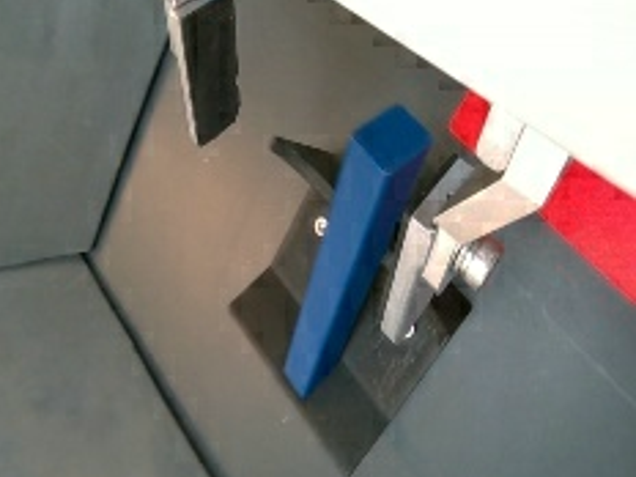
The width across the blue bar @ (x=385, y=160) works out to 3.1 centimeters.
